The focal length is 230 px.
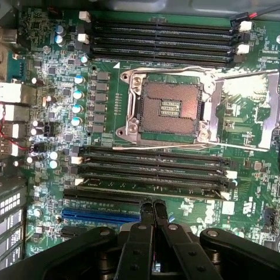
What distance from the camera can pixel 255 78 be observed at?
22.3cm

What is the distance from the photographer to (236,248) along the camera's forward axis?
8.9 cm

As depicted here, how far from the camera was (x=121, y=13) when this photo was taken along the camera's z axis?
0.224 m

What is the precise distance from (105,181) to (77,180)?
0.093 ft

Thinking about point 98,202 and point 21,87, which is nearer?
point 21,87

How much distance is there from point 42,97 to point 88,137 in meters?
0.063

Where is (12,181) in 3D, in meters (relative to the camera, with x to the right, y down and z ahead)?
(-0.129, 0.042, 0.228)

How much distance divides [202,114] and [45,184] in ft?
0.580

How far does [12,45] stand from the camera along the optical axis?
0.214 metres

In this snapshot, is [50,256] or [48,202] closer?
[50,256]

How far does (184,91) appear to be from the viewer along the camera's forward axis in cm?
22.5

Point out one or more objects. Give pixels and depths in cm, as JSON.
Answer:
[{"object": "motherboard", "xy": [253, 192], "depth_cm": 22.9}]

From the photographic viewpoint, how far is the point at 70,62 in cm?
23.0

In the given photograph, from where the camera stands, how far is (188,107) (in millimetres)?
226

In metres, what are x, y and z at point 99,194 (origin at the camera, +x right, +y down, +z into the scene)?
(-0.041, 0.056, 0.233)

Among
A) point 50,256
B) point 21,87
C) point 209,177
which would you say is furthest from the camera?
point 209,177

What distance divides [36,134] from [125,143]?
0.089m

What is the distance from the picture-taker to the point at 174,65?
226 millimetres
